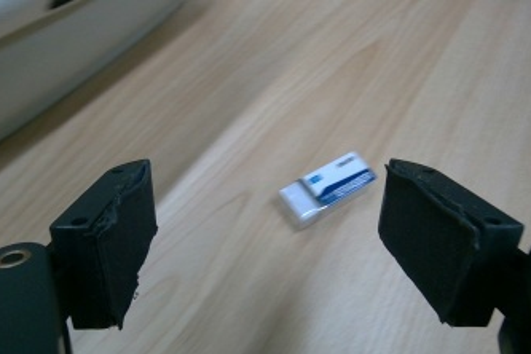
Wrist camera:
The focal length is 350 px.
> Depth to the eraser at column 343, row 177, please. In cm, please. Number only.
15.2
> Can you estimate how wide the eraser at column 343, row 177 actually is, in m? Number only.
0.017
